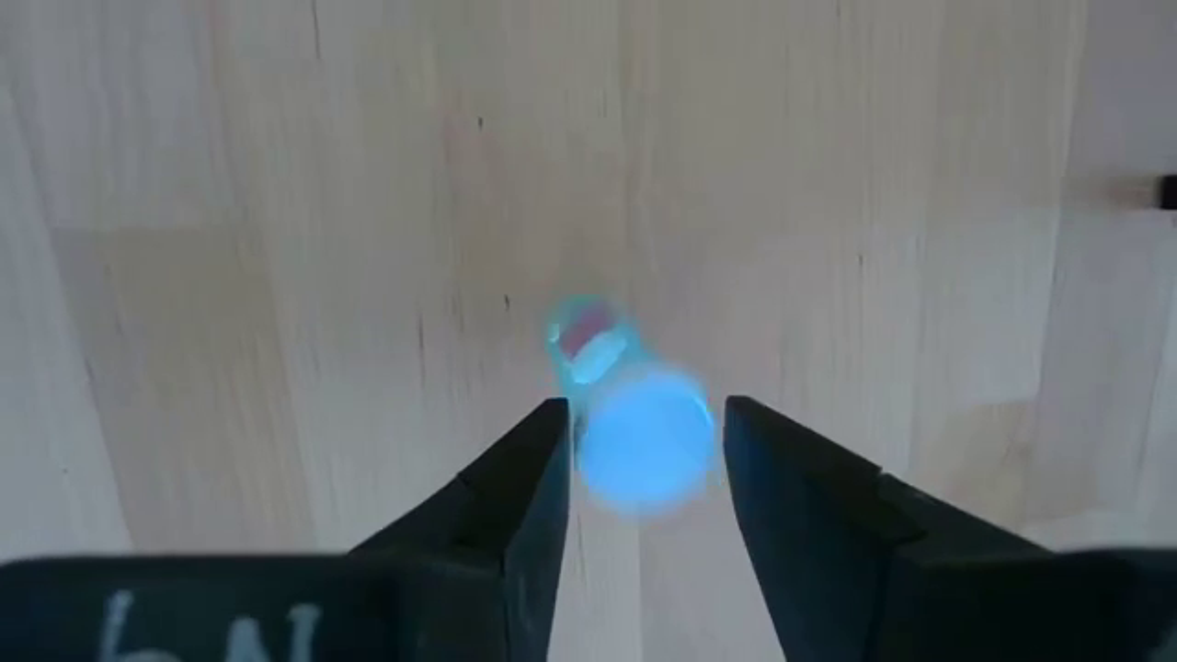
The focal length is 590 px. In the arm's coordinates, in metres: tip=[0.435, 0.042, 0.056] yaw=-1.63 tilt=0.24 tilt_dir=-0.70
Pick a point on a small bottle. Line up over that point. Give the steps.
Small bottle: pixel (644, 422)
Going straight down, the gripper lands at: (642, 425)
Offset right in the image ≈ 0.000 m
Offset up in the image ≈ 0.002 m
Image right, in the arm's axes = (cos(yaw), sin(yaw)) = (cos(-1.63), sin(-1.63)) = (-0.059, -0.998)
Image up, in the arm's axes = (-sin(yaw), cos(yaw)) = (0.998, -0.059)
Move = offset right · image right + offset up · image up = 0.000 · (-0.059, -0.998) + 0.002 · (0.998, -0.059) = (0.002, 0.000) m
Target = tip + move = (0.435, 0.042) + (0.002, 0.000) = (0.437, 0.042) m
Distance to move = √(0.002² + 0.000²) = 0.002 m
Lined up to begin with (within 0.02 m)? 0.002 < 0.02, so yes
